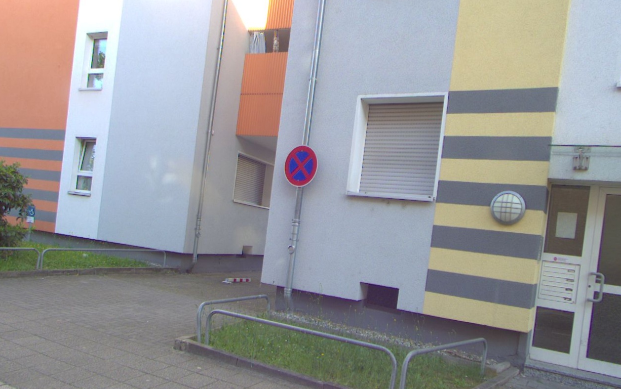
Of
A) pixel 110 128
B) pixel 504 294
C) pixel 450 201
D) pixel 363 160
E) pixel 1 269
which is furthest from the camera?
pixel 110 128

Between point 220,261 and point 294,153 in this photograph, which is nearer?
point 294,153

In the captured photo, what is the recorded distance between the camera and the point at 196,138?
1197 cm

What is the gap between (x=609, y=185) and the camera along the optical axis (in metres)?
5.77

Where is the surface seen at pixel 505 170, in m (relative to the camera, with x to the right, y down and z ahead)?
(2.36, -0.27, 5.98)

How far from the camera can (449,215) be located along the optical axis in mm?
6248

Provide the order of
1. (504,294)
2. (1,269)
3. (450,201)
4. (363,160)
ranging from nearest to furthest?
(504,294)
(450,201)
(363,160)
(1,269)

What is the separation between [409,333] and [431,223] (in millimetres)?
1444

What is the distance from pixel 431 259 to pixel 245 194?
30.0 feet

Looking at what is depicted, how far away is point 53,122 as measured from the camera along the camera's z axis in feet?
46.3

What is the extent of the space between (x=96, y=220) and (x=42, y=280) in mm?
4394

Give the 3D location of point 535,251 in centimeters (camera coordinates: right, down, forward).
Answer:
(262, 65, 566)

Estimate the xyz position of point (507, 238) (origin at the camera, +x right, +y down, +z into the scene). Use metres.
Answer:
(2.37, 0.51, 5.85)

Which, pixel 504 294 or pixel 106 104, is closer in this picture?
pixel 504 294

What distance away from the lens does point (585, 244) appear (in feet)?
19.1

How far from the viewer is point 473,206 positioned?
607 cm

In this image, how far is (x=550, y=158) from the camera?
574 cm

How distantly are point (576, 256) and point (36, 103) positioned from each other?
14.5 meters

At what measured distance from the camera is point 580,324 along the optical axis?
5744 millimetres

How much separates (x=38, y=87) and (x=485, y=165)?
13.4m

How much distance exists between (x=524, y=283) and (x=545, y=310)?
1.90ft

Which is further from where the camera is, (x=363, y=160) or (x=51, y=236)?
(x=51, y=236)

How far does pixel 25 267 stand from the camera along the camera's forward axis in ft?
29.8
